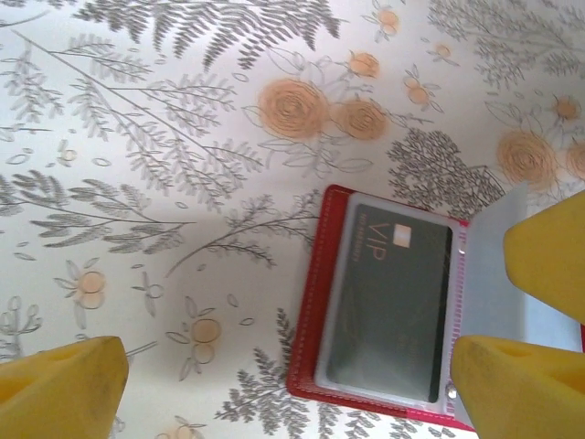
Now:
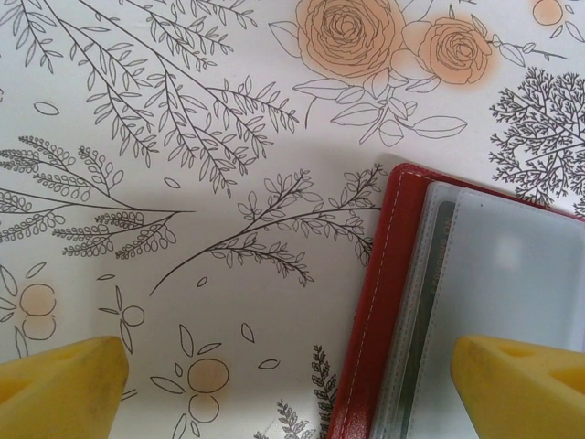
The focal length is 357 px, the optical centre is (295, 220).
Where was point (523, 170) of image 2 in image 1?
[411, 190]
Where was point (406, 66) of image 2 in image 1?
[330, 129]
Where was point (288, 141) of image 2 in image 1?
[256, 177]
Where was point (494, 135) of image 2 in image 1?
[390, 169]
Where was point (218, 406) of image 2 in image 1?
[213, 351]
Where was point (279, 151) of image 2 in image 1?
[250, 183]
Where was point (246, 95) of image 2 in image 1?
[229, 150]
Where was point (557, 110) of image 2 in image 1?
[430, 153]
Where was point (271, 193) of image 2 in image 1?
[245, 209]
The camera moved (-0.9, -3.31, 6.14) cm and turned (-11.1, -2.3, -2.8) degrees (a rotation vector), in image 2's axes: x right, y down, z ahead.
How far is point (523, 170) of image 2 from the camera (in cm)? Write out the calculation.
Match in image 1: (411, 190)
Lens distortion: small
With the camera's turn undone = (411, 190) rotated by (11.1, 2.3, 2.8) degrees = (435, 124)
Parallax in x = 435 - 523 = -88 px
Pixels from centre = 435 - 295 = 140 px
Depth = (focal length * move right - pixels from centre * move ahead) / parallax = (357 * (-0.9) - 140 * 6.14) / (-88) = (-321.3 - 859.6) / (-88) = -1180.9 / (-88) = 13.4 cm
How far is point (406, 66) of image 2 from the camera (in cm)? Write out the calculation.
Match in image 1: (330, 129)
Lens distortion: small
With the camera's turn undone = (330, 129) rotated by (11.1, 2.3, 2.8) degrees = (354, 52)
Parallax in x = 354 - 406 = -52 px
Pixels from centre = 354 - 295 = 59 px
Depth = (focal length * move right - pixels from centre * move ahead) / parallax = (357 * (-0.9) - 59 * 6.14) / (-52) = (-321.3 - 362.26) / (-52) = -683.56 / (-52) = 13.1 cm
